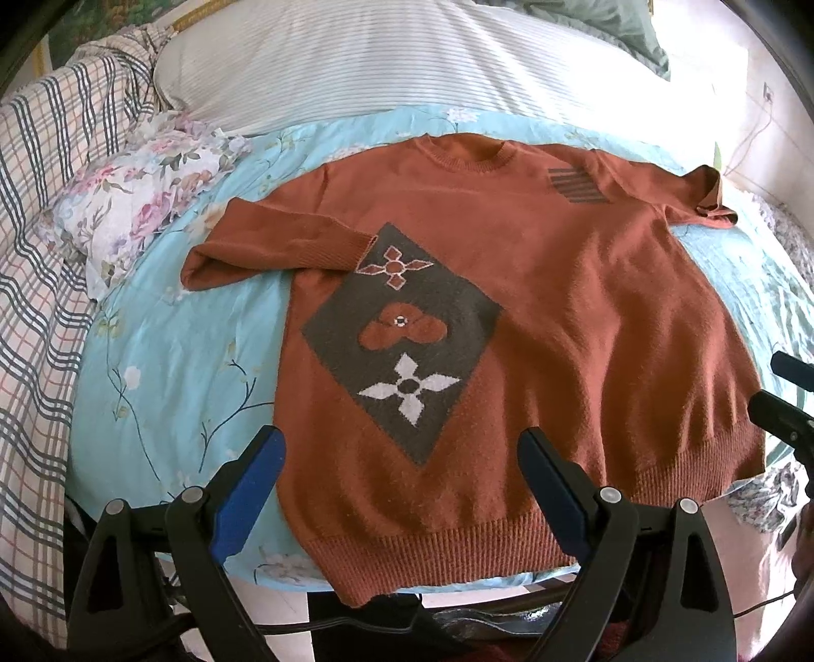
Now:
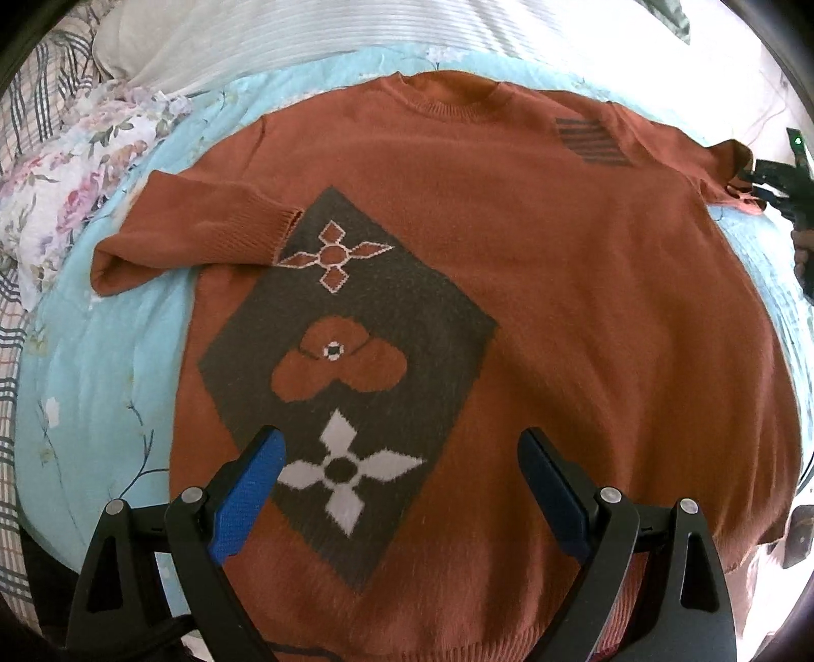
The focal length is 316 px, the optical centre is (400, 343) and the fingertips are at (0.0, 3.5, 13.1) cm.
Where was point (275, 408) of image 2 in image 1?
[363, 354]
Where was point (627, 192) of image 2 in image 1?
[601, 223]
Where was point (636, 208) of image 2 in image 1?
[607, 234]
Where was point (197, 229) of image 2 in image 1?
[291, 243]
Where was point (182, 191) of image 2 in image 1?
[264, 216]
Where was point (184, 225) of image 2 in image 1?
[276, 240]
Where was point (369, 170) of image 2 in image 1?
[413, 211]
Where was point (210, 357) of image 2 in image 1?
[310, 326]
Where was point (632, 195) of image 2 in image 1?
[605, 225]
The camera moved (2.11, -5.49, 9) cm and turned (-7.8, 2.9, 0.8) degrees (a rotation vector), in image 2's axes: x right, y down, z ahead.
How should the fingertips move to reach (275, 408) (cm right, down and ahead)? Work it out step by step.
Match in image 1: (363, 354)
Lens distortion: small
Corrected for the turn = (363, 354) rotated by (7.8, -2.9, -0.8) degrees = (346, 311)
Disparity in y = 311 - 408 = -97 px
Pixels from centre = 311 - 343 = -32 px
Depth = (focal length * move down - pixels from centre * move ahead) / disparity = (316 * (-5.49) - (-32) * 9) / (-97) = (-1734.84 - (-288)) / (-97) = -1446.84 / (-97) = 14.9 cm
Right of the camera: about -6.3 cm
Down from the camera: about 3.3 cm
Offset = (right, down, depth) - fingertips = (-6.3, 3.3, 14.9) - (0.0, 3.5, 13.1) = (-6.3, -0.2, 1.8) cm
Between the fingers? no
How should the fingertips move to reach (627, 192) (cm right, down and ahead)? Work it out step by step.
Match in image 1: (601, 223)
Lens distortion: too large to triangulate
Estimated depth: about 20.0 cm
Right of the camera: about 19.9 cm
Down from the camera: about -13.2 cm
Offset = (right, down, depth) - fingertips = (19.9, -13.2, 20.0) - (0.0, 3.5, 13.1) = (19.9, -16.7, 6.9) cm
Between the fingers? no
